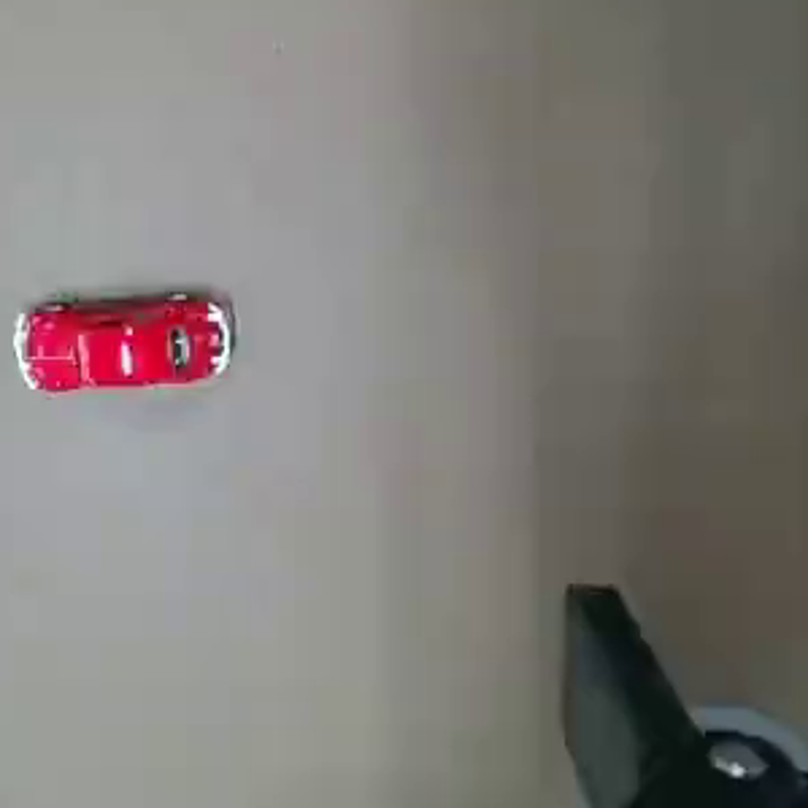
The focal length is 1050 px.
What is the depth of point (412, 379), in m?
0.591
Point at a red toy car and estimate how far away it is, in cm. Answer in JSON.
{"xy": [120, 341], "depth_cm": 55.4}
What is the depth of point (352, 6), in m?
0.552
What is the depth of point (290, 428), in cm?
59.7
